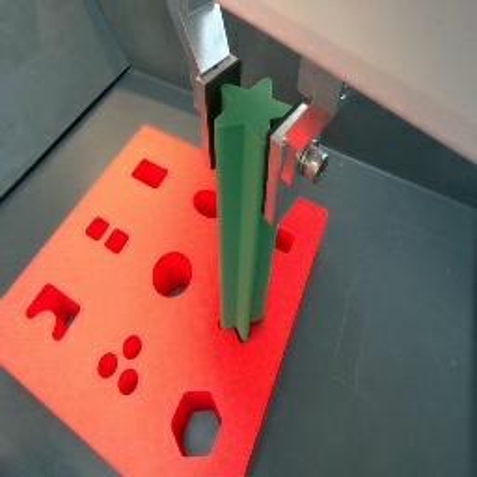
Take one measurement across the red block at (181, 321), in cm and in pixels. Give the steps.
Physical size ~ 22.4 cm
Endpoints: (40, 253), (276, 368)
Size in the image = sqrt((276 - 40)**2 + (368 - 253)**2) = 263 px
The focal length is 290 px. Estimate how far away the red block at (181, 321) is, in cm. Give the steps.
Depth = focal length * physical size / size in the image = 290 * 22.4 / 263 = 24.7 cm
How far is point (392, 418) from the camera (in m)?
0.249
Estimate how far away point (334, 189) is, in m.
0.366
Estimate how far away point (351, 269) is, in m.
0.314
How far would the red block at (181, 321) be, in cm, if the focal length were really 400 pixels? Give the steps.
Depth = focal length * physical size / size in the image = 400 * 22.4 / 263 = 34.1 cm
